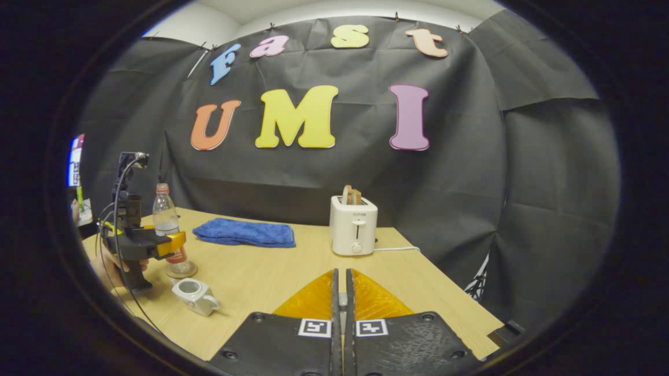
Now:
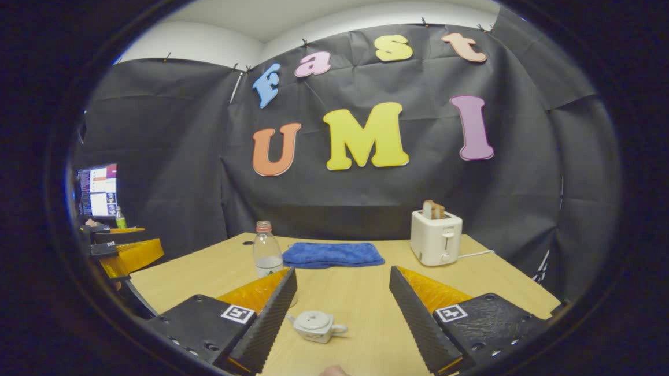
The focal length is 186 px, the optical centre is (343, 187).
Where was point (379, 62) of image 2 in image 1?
[331, 48]
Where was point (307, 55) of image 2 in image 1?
[268, 38]
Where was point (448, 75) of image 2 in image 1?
[398, 65]
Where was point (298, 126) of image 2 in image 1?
[238, 103]
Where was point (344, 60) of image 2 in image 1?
[299, 44]
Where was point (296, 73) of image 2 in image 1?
[251, 53]
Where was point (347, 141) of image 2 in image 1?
[278, 119]
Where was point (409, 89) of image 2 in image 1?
[352, 75]
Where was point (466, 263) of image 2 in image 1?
[383, 258]
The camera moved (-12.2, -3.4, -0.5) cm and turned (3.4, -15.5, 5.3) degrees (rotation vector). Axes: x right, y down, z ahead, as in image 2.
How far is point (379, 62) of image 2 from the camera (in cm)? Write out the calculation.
In image 1: (331, 48)
Lens distortion: too large to triangulate
Estimated depth ≈ 76.3 cm
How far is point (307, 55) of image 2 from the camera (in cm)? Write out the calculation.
In image 1: (268, 38)
Lens distortion: too large to triangulate
Estimated depth ≈ 94.1 cm
